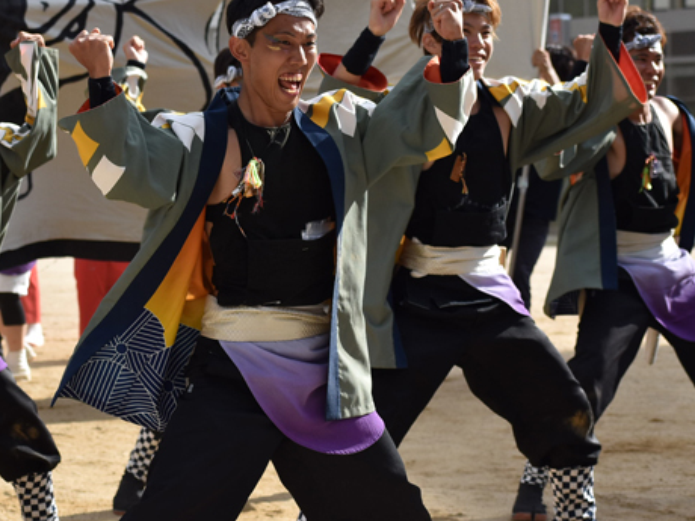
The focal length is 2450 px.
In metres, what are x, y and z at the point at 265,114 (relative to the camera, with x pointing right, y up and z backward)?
(-0.21, 0.37, -6.20)

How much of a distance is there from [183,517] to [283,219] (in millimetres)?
866

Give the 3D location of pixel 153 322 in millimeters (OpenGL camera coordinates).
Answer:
(-488, -156, -6165)

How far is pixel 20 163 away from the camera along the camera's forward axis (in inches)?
339

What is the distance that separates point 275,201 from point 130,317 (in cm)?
46

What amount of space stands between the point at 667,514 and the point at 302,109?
4.19m

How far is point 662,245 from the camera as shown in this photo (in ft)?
32.7

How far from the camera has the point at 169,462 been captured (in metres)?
5.71

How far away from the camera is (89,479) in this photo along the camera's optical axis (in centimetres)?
1149

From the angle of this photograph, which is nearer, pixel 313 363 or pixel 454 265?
pixel 313 363

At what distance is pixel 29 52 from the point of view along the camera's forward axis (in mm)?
8444

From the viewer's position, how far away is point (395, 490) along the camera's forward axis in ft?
19.2

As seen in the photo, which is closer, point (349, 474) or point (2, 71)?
point (349, 474)

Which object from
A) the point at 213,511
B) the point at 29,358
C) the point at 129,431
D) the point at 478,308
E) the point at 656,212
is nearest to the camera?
the point at 213,511

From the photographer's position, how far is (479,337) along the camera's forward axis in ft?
26.1

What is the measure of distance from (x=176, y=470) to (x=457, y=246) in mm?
2622

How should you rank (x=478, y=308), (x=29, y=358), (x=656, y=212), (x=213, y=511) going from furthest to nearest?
(x=29, y=358) > (x=656, y=212) > (x=478, y=308) > (x=213, y=511)

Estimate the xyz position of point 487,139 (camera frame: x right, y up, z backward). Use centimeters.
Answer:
(47, 41, -824)

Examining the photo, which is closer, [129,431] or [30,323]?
[129,431]

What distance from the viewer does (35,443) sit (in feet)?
27.6

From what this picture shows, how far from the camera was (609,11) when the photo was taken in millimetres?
7835

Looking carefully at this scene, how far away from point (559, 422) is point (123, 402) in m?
2.30

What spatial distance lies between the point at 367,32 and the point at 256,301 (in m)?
1.64
